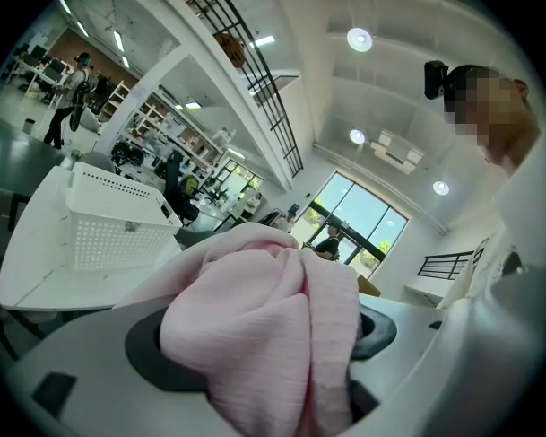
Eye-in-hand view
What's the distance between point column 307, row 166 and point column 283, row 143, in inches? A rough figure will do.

79 inches

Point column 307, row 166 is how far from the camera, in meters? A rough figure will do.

Estimated at 5.82 meters.

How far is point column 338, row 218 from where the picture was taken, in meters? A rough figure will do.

The depth is 5.06 meters.

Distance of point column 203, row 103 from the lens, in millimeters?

I'd say 2941 millimeters.

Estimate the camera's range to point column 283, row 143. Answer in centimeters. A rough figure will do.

Close to 419 centimeters.

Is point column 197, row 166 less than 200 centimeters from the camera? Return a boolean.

false

